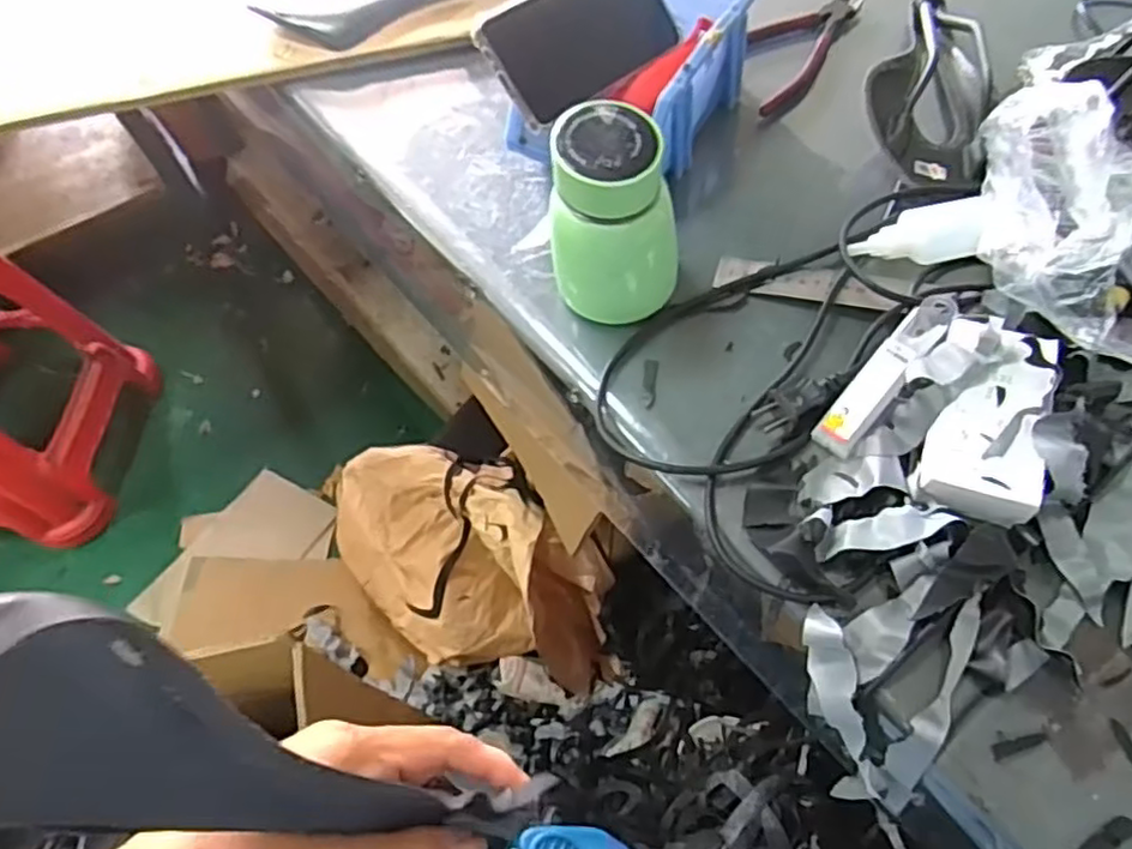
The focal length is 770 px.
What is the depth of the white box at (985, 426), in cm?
45.3
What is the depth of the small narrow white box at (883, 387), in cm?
47.5
